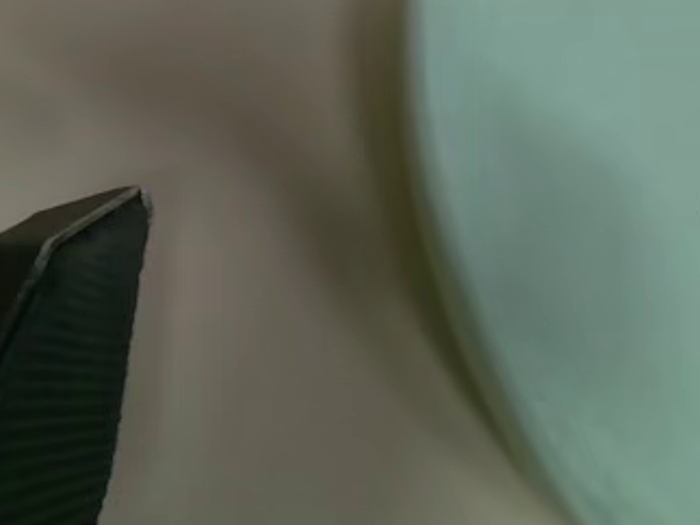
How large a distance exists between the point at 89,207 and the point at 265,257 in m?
0.040

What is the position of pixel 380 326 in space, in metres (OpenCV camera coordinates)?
(0.005, 0.009, 0.129)

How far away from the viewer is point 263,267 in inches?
4.94

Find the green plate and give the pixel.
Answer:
(690, 137)

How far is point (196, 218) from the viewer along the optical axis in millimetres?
124

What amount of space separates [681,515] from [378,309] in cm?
5.4

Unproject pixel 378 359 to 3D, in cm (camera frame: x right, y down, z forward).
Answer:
(0.4, 1.4, 12.7)

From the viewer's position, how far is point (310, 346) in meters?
0.124

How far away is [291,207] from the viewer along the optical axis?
0.427ft

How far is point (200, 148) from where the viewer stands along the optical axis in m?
0.127

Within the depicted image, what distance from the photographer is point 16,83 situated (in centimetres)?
11.9

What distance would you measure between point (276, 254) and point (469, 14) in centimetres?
6.0

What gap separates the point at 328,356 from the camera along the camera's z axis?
0.410ft

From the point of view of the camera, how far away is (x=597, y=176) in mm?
148
